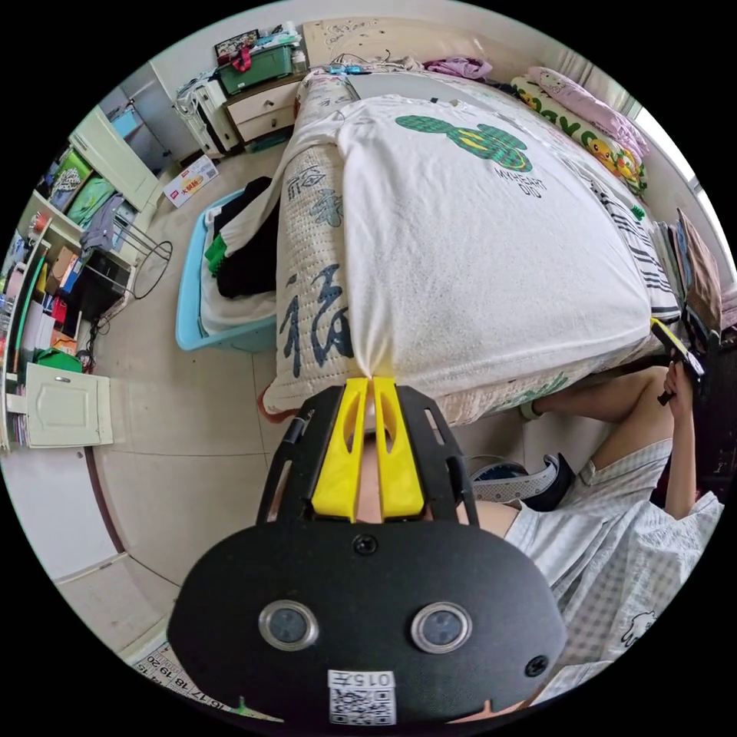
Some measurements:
<question>Could you tell me how far apart the light blue plastic bin near [192, 322] and the beige long sleeve near [477, 252] really are? (Unit: cm)</question>
<answer>79.1 cm</answer>
<question>How much distance lies between the bed near [312, 268] and the spot at pixel [404, 539], point to point? (Unit: cm)</question>
<answer>25.3 cm</answer>
<question>In this picture, how far from the camera is the beige long sleeve near [477, 252]? (Unit: cm)</question>
<answer>20.2 cm</answer>
<question>Does the light blue plastic bin near [192, 322] appear closer to the camera than the bed near [312, 268] in this picture?</question>
<answer>No</answer>
<question>How far does the spot at pixel [546, 306] sit from the spot at pixel [517, 306]? (Unit: cm)</question>
<answer>5.2 cm</answer>
<question>the depth at the spot at pixel [556, 353]? (Unit: cm)</question>
<answer>19.7 cm</answer>
<question>Need depth of the spot at pixel [479, 466] from the camera. (Unit: cm)</question>
<answer>75.9 cm</answer>
